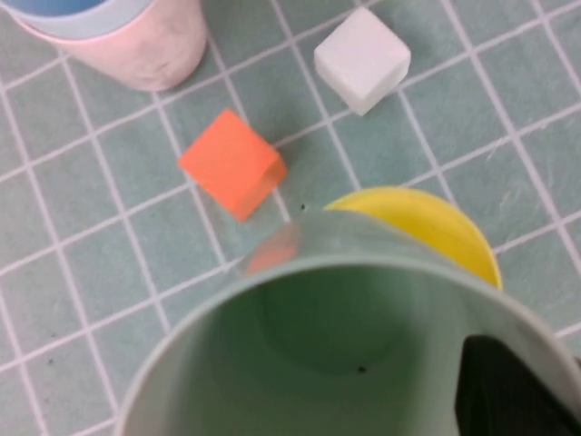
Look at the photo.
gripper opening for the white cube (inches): 1.6
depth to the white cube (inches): 10.8
